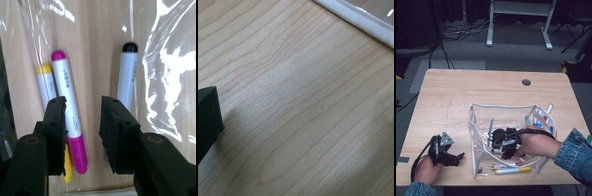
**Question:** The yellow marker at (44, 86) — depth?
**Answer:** 172 mm

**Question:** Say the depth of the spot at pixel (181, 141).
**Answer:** 214 mm

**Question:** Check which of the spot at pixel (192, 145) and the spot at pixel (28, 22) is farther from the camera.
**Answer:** The spot at pixel (192, 145)

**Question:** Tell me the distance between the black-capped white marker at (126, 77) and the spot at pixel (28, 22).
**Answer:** 109 mm

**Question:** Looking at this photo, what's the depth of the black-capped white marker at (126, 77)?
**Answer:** 174 mm

